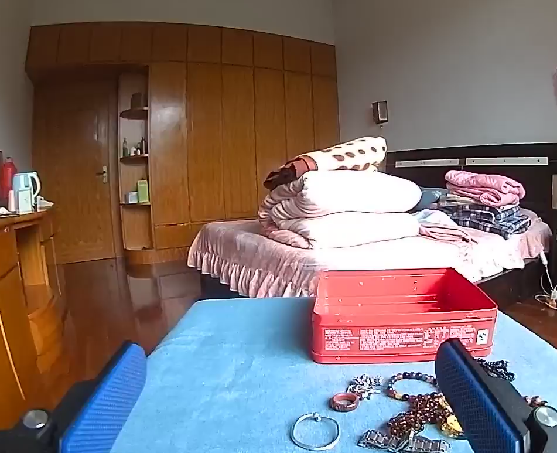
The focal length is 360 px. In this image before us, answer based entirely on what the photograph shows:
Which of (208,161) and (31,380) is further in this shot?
(208,161)

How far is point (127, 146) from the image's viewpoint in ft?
11.49

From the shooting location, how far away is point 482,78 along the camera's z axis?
2.52 meters

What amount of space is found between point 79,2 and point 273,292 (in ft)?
11.93

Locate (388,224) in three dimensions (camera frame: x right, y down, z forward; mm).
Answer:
(499, -10, 1585)

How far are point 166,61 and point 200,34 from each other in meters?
0.50

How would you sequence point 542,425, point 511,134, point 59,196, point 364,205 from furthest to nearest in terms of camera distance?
point 59,196 → point 511,134 → point 364,205 → point 542,425

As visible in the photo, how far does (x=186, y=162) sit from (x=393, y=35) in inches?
101.72

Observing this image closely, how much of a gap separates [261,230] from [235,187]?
6.399 feet

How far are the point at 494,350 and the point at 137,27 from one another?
156.43 inches

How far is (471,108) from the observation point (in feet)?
8.78

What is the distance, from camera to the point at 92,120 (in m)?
3.53

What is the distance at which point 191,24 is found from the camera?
11.165 ft

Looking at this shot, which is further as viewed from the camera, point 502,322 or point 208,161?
point 208,161

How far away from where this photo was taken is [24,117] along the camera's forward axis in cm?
289.7

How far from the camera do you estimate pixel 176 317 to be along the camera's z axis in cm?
213.7

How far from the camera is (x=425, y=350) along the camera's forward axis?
41.1 centimetres

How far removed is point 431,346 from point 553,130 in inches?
102.34

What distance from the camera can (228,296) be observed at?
2.08 metres

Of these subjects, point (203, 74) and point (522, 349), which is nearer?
point (522, 349)

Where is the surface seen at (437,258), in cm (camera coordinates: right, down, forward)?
(67.0, 13.3, 141.1)

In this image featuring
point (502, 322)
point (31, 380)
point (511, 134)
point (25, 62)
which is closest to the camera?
point (502, 322)

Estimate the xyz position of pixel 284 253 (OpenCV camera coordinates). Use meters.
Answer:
(0.026, 0.111, 1.484)
